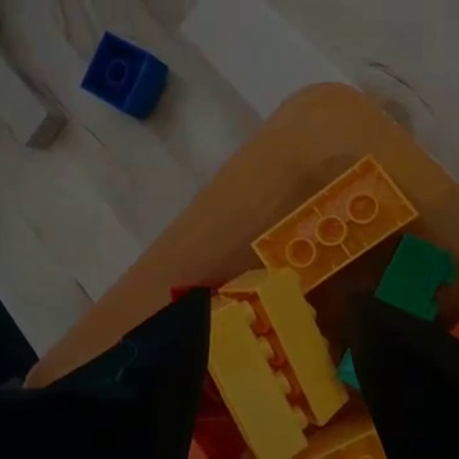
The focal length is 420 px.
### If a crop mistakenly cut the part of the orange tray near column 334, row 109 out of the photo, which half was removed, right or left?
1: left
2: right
2

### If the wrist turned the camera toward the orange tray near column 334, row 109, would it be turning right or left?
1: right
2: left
1

